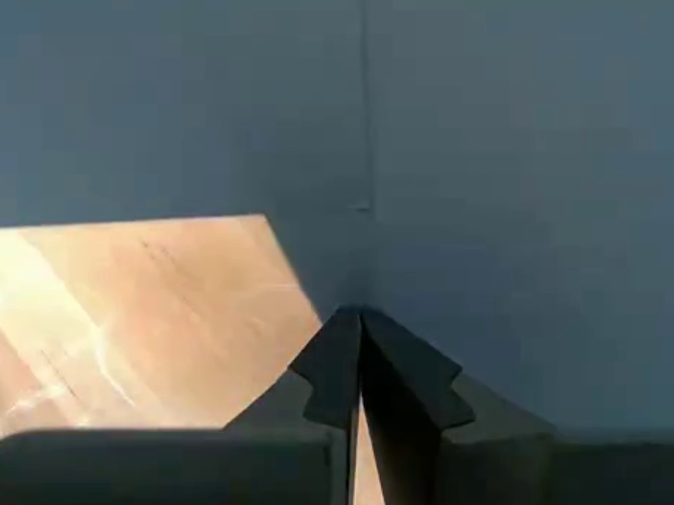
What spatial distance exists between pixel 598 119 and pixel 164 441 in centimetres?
10.0

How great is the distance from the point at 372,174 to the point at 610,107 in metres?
0.05

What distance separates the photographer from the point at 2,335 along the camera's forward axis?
10.3cm

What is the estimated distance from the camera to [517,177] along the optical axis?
99mm

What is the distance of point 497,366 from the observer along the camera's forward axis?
105mm

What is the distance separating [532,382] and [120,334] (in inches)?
3.58

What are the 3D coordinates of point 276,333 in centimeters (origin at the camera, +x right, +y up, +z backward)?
(-1.3, -1.7, -10.3)

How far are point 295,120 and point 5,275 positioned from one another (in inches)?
2.85

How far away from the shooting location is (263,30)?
0.313 feet

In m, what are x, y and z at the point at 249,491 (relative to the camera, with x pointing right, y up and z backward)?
(-0.006, -0.017, -0.034)

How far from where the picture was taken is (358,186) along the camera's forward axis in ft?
0.33

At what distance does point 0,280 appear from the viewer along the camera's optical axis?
102 mm

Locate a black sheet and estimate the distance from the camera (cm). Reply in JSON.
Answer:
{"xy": [469, 207], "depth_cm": 10.0}

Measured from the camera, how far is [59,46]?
96 millimetres

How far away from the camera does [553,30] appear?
95 millimetres
